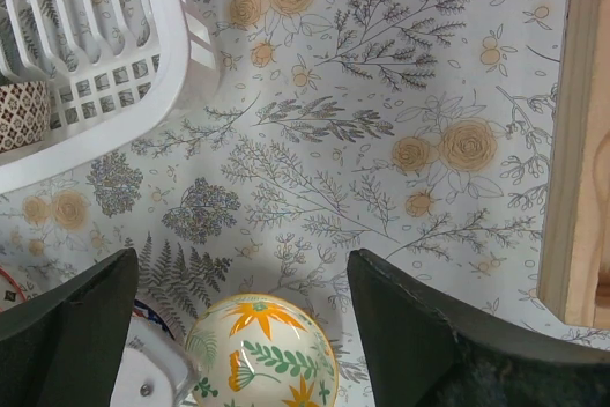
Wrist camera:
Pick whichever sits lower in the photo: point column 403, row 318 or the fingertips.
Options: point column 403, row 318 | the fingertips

point column 403, row 318

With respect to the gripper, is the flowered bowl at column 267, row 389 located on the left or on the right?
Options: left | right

right

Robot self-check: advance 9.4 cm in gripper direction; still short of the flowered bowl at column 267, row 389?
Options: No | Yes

No

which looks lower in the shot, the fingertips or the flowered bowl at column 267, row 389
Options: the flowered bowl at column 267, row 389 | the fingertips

the flowered bowl at column 267, row 389

